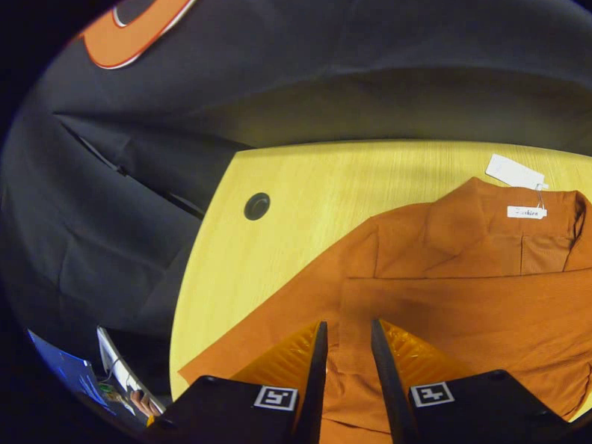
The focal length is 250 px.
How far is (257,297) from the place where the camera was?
13.86 inches

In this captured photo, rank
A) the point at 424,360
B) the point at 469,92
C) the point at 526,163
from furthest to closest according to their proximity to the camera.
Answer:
the point at 526,163 > the point at 469,92 > the point at 424,360

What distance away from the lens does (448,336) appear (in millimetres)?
188

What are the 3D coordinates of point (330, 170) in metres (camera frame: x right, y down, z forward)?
(0.055, -0.098, 0.391)

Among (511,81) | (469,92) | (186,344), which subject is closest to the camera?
(511,81)

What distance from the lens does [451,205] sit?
0.804ft

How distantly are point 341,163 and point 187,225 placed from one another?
0.534 metres

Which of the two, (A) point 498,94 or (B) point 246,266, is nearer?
(A) point 498,94

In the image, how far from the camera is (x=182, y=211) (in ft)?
2.174

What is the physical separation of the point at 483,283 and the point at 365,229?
0.166 meters

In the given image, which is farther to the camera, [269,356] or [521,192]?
[521,192]

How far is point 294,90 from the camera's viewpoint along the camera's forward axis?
24.4cm

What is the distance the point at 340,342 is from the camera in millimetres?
249

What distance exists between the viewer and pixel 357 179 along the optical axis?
0.356 m

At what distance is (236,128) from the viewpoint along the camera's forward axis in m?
0.395

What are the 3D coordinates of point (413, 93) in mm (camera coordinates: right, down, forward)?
(122, -165, 208)

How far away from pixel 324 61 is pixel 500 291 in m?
0.331

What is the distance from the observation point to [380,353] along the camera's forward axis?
9.8cm

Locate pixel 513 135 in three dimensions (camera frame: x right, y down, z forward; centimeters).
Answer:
(29.9, -14.7, 21.5)

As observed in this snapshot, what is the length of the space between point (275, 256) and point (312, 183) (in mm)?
149

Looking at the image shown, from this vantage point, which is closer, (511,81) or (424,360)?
(424,360)

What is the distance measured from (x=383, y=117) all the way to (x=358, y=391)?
0.401 metres

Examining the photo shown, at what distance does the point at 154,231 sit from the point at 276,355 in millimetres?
700
